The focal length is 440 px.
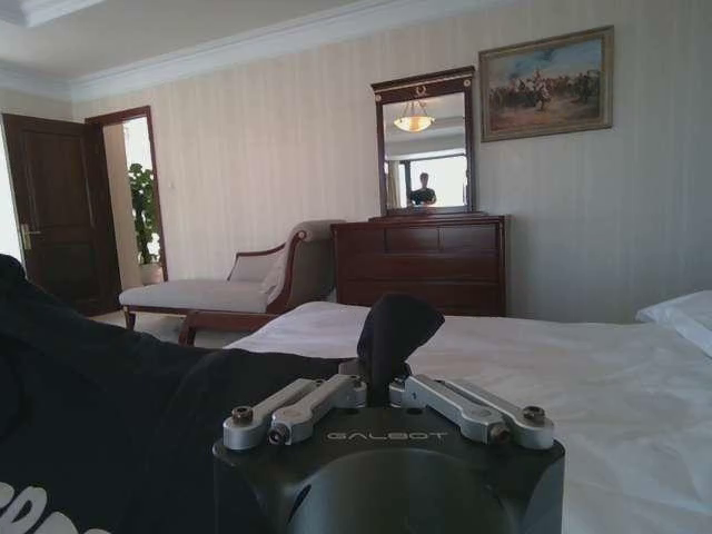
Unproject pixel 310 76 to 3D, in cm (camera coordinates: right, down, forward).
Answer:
(-32.2, -156.8, 349.9)

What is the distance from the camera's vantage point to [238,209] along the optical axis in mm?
3969

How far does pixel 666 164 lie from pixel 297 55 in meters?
2.755

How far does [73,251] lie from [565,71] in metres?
4.664

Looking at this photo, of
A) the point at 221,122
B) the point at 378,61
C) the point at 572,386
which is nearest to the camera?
the point at 572,386

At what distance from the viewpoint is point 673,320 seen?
106.5 cm

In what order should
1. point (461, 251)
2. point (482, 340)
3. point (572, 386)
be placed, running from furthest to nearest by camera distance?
point (461, 251) > point (482, 340) > point (572, 386)

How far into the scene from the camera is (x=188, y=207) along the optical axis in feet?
13.790

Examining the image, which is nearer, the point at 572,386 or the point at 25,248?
the point at 572,386

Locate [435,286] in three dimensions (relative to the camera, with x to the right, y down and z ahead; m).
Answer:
(0.549, 0.104, 2.832)

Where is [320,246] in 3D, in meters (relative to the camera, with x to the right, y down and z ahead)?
(-0.217, -0.174, 3.169)

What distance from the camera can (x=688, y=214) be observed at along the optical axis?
2.626 m

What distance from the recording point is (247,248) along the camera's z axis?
13.084 feet

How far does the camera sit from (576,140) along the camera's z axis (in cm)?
281.3

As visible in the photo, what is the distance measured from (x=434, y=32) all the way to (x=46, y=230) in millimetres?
3958

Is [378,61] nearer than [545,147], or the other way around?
[545,147]

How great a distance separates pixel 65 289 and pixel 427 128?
3845mm

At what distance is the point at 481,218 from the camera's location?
265.8 centimetres

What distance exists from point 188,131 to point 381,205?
2.071m

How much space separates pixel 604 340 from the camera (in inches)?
39.31

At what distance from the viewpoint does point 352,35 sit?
129.99 inches

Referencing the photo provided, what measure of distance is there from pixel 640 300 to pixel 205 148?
369.1cm

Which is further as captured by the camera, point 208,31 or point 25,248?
point 25,248
